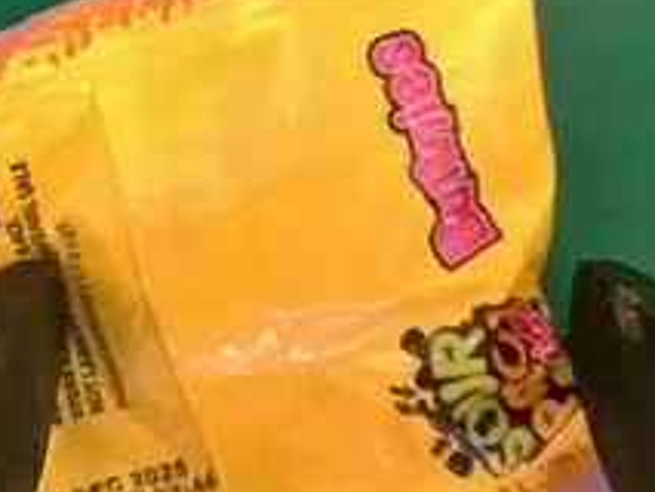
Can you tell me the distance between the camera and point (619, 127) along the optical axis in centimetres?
11.8

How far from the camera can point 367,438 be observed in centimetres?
11.0

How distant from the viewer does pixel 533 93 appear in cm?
10.5

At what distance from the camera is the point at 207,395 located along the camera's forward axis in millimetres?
106

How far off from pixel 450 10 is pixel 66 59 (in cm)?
3.9

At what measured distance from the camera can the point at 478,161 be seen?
0.105m

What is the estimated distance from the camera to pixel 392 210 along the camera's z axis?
0.105 m

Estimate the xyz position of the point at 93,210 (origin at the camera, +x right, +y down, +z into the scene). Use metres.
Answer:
(-0.024, -0.004, 0.100)

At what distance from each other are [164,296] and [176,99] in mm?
20

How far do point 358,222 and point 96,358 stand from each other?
31 millimetres

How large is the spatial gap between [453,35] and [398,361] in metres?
0.035

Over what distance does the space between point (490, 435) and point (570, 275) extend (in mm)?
23

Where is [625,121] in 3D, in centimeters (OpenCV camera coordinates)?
(3.4, -1.5, 11.8)

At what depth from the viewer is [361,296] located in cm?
10.6

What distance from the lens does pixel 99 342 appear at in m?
0.104

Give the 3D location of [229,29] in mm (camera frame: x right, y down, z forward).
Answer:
(-10, -22, 98)

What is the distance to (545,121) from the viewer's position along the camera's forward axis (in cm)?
10.6
